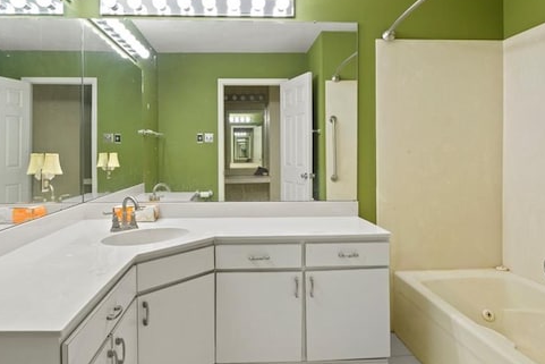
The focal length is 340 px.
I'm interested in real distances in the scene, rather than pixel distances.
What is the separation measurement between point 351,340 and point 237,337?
0.59 m

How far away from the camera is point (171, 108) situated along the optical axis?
2.18 metres

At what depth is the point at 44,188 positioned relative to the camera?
1.60m

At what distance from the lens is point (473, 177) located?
2437 millimetres

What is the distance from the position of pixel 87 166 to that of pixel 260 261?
1.18 metres

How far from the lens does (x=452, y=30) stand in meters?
2.40

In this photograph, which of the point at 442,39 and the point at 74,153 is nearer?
the point at 74,153

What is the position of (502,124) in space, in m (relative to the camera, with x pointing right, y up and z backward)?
(1.52, 0.39, -2.44)

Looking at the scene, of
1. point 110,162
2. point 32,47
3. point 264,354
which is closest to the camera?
point 32,47

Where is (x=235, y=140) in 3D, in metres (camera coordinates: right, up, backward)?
(-0.25, 0.28, -2.23)

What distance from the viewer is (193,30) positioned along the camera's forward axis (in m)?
2.13

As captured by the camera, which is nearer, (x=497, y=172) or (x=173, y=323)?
(x=173, y=323)

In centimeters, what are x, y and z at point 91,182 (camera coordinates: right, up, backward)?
(-113, 0, -204)

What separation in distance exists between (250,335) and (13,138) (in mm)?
1421

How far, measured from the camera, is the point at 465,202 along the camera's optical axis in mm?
2445

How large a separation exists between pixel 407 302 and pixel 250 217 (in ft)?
3.55

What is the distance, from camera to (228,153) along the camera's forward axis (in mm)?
2233

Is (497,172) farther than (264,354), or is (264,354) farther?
(497,172)

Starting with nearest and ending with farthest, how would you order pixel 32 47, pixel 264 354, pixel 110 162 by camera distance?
pixel 32 47
pixel 264 354
pixel 110 162

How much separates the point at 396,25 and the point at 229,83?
3.55ft

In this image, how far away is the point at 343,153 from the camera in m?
2.32

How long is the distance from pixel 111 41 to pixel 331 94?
1.46 meters

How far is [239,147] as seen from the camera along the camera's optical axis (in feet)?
7.31
